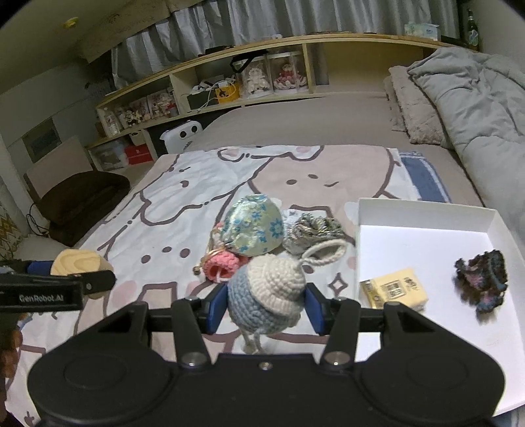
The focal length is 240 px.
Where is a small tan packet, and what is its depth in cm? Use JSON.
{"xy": [402, 286], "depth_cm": 25.3}
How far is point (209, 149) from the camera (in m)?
0.748
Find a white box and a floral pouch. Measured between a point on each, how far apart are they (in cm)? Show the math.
White box: at (423, 236), depth ≈ 33.3 cm
Floral pouch: at (252, 229), depth ≈ 34.0 cm
Offset across the image ≈ 27.1 cm
Depth offset = 34.0 − 33.3 = 0.7 cm
Straight-line distance = √(offset across the image² + depth offset²) = √(27.1² + 0.7²) = 27.1 cm
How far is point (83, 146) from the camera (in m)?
1.503
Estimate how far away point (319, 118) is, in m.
0.801
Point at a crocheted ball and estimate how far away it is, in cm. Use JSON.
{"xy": [246, 312], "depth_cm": 11.9}
